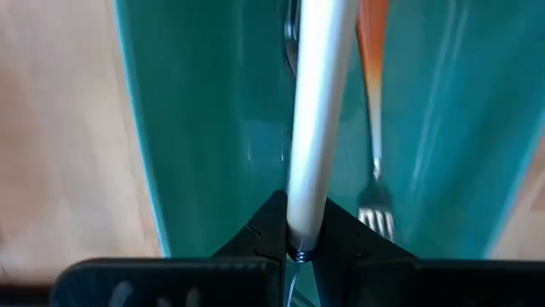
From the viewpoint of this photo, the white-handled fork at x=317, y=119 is 0.064 m away.
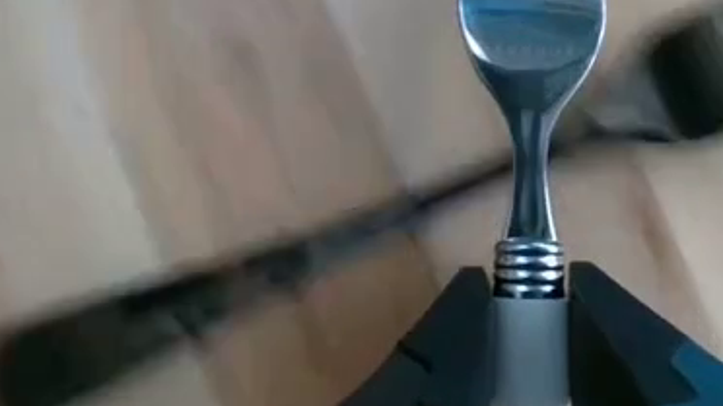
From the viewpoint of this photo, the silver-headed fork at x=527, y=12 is 0.102 m away.
